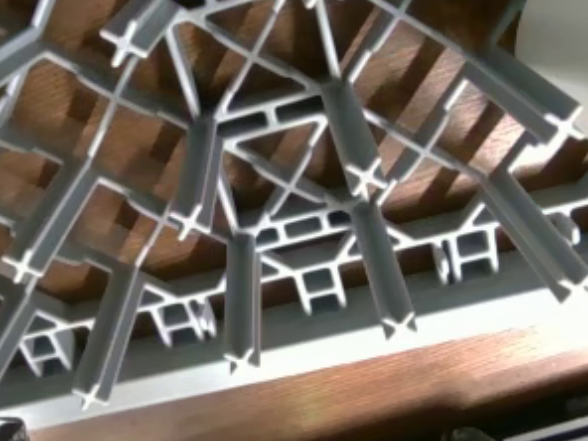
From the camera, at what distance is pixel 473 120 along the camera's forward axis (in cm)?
25.1

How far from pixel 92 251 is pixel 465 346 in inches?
7.33

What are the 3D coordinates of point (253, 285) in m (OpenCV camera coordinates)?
(-0.015, 0.022, 0.224)

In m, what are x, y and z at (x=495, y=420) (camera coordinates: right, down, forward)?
(0.106, 0.106, 0.351)

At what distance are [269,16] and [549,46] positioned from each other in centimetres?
8.8

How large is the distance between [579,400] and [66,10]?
0.304 meters

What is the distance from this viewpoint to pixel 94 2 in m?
0.218

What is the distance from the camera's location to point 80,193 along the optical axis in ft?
0.710

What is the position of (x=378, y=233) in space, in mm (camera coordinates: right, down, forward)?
(29, 5, 230)

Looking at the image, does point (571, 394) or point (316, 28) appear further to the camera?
point (571, 394)

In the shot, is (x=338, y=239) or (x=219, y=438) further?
(x=219, y=438)

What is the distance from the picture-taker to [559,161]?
0.861 feet

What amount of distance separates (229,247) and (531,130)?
116 mm

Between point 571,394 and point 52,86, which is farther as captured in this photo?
point 571,394

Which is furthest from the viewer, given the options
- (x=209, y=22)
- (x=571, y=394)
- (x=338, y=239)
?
(x=571, y=394)

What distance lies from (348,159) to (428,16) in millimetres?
80

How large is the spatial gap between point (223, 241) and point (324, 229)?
0.040 metres

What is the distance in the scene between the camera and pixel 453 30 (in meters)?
0.232

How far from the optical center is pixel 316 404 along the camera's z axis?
34.0 centimetres

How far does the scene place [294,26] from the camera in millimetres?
227

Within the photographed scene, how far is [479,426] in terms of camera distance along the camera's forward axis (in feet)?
1.155

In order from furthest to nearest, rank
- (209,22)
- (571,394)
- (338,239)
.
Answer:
(571,394) > (338,239) > (209,22)

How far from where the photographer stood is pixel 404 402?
13.47 inches
